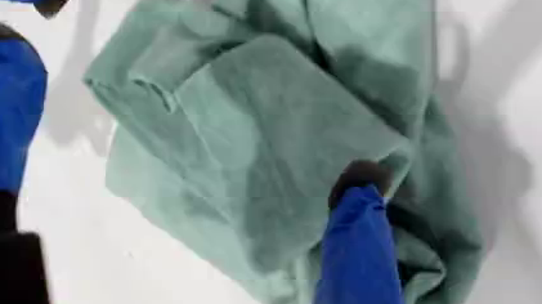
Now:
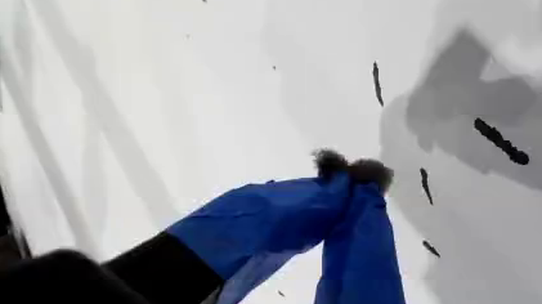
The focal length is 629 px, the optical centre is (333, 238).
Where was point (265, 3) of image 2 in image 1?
out of view
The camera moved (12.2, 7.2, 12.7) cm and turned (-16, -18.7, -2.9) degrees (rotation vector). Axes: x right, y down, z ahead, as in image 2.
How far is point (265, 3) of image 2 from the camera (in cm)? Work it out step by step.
In image 1: out of view, so can't triangulate
Estimated depth ≈ 23.6 cm
